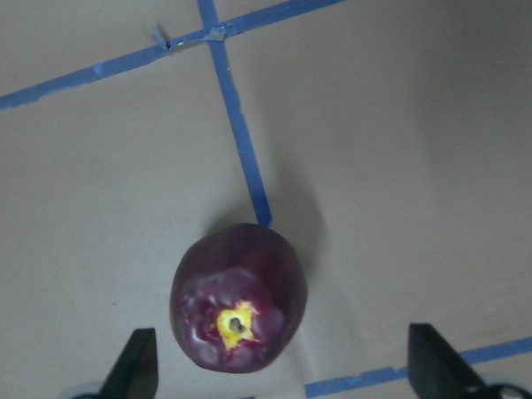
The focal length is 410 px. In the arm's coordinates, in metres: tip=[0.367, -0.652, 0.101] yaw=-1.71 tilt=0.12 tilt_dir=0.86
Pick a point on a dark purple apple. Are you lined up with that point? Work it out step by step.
Dark purple apple: at (238, 298)
Going straight down, the gripper lands at: (282, 296)
Error right in the picture ~ -0.022 m
Error up in the picture ~ 0.000 m
Picture right, in the arm's axes = (cos(yaw), sin(yaw)) = (cos(-1.71), sin(-1.71)) = (-0.139, -0.990)
Picture up, in the arm's axes = (-sin(yaw), cos(yaw)) = (0.990, -0.139)
Move = error right * picture right + error up * picture up = -0.022 * (-0.139, -0.990) + 0.000 * (0.990, -0.139) = (0.003, 0.022) m
Target = tip + move = (0.367, -0.652) + (0.003, 0.022) = (0.370, -0.630) m
Distance to move = sqrt(0.003**2 + 0.022**2) = 0.022 m
Lined up (within 0.02 m)? 0.022 >= 0.02, so no
